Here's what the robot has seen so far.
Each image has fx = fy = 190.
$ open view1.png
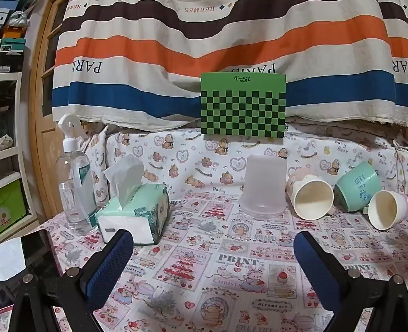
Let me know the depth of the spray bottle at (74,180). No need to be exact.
26 cm
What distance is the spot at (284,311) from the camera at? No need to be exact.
14 cm
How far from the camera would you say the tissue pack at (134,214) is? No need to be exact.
25 cm
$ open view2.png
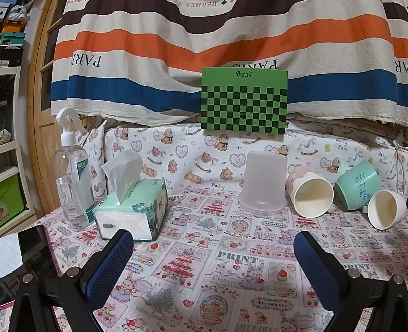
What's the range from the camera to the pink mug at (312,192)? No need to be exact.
33 cm
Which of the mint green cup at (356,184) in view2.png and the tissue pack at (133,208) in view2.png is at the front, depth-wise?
the tissue pack
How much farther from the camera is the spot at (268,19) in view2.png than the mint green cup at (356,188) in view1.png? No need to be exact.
7 cm
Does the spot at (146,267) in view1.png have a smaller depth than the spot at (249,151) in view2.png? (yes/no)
yes
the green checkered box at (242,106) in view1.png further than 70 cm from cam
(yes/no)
no
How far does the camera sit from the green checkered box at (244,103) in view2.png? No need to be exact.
36 cm
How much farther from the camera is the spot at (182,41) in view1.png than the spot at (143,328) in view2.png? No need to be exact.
31 cm
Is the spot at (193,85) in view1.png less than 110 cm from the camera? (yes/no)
yes
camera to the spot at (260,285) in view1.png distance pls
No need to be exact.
18 cm
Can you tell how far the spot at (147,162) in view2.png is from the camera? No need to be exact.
48 cm
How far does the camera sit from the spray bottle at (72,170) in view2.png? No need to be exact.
26 cm
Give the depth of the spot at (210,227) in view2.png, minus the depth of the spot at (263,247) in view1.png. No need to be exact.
5 cm
